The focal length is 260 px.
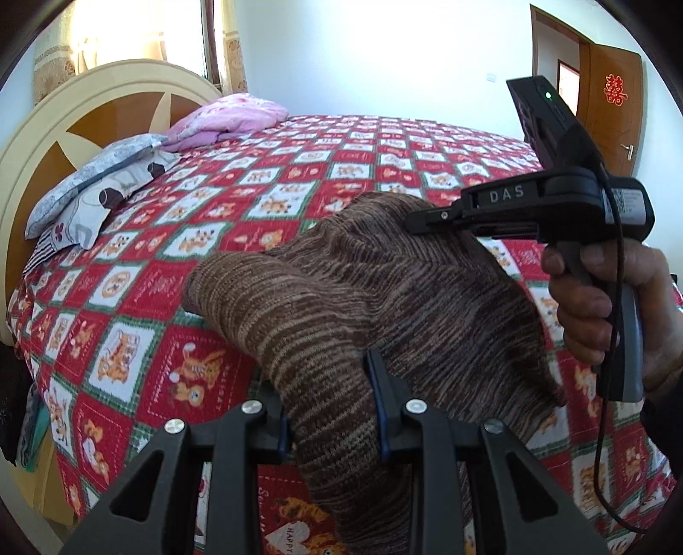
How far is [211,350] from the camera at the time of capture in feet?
0.616

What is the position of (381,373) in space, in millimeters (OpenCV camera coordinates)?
(19, 32, 98)

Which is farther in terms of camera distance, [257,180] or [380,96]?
[380,96]

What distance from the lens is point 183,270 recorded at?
0.859 ft

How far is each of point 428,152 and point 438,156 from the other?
0.041 metres

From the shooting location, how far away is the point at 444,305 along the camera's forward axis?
15.4 centimetres

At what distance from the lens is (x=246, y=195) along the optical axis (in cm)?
41.3

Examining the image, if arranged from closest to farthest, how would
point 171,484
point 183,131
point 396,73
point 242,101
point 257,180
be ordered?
point 171,484
point 257,180
point 183,131
point 242,101
point 396,73

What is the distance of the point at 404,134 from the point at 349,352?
2.916 feet

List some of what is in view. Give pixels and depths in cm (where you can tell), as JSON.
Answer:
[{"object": "bed", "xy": [255, 205], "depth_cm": 38.0}, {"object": "round headboard", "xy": [86, 111]}]

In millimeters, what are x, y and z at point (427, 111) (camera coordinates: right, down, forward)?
(789, -1513, 1717)

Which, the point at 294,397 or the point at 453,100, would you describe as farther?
the point at 453,100

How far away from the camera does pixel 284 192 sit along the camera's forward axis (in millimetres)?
411

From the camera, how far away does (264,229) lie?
320 millimetres

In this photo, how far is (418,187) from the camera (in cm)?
43.7

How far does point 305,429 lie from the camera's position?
8.1 centimetres

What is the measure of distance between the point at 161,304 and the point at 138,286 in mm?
64

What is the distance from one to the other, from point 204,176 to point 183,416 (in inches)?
22.69
